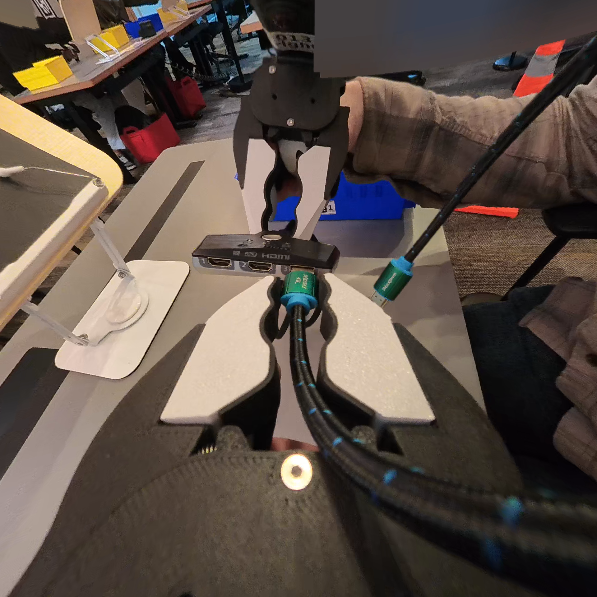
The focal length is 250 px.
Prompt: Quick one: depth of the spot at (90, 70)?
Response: 5.9 feet.

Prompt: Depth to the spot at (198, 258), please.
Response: 0.5 feet.

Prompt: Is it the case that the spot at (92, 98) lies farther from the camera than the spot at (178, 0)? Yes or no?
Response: No.

